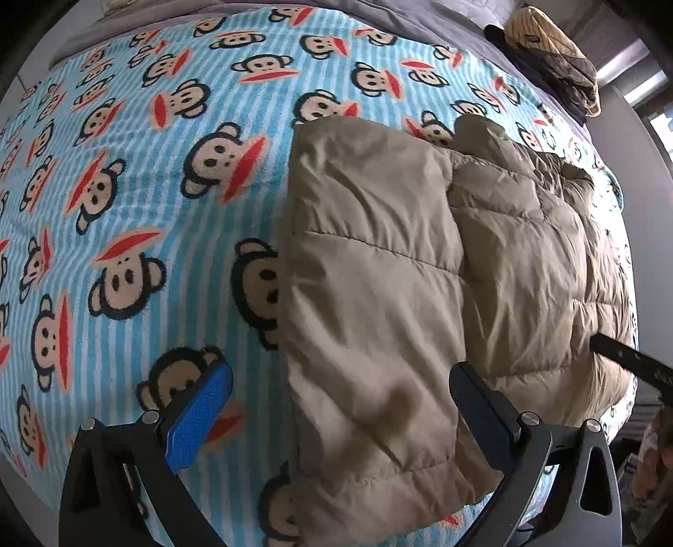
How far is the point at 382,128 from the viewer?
0.140 meters

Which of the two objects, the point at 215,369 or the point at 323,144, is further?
the point at 323,144

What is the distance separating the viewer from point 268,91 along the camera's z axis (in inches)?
8.33

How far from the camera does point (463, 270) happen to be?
150 millimetres

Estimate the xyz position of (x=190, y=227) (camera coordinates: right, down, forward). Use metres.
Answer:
(-0.116, -0.046, 0.176)

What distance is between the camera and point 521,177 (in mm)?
162

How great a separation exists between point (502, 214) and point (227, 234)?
202mm

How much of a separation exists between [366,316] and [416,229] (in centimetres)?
5.6

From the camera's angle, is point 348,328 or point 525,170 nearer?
point 348,328

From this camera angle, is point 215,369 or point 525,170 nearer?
point 215,369

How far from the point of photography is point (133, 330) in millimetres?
141

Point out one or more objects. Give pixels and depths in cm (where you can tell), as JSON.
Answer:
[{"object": "patterned folded garment", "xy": [551, 55]}, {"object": "blue monkey-print blanket", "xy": [125, 177]}, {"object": "beige puffer jacket", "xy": [420, 269], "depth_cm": 12.8}, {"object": "grey sheet", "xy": [420, 16]}]

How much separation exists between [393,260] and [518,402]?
0.424 ft

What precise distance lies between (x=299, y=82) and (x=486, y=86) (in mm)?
368

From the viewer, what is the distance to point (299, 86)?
0.224 m

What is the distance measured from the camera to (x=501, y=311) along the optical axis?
13.6cm

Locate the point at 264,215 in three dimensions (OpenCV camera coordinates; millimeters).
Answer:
(-57, -55, 190)

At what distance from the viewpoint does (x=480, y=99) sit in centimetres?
29.8
